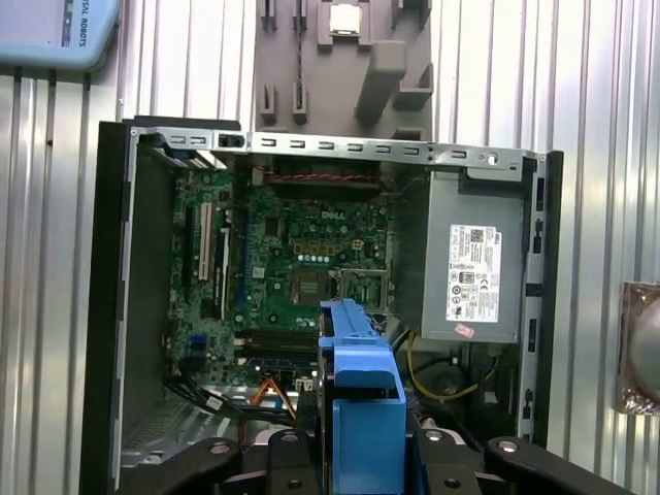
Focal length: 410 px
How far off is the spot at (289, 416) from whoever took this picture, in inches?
16.5 in.
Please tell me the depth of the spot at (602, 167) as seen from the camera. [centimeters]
50.0 cm.
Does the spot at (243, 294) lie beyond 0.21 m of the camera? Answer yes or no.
Yes.
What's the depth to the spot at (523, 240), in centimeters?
32.9 cm.
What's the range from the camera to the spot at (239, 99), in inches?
19.2 in.
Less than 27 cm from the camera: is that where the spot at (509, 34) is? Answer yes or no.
No.
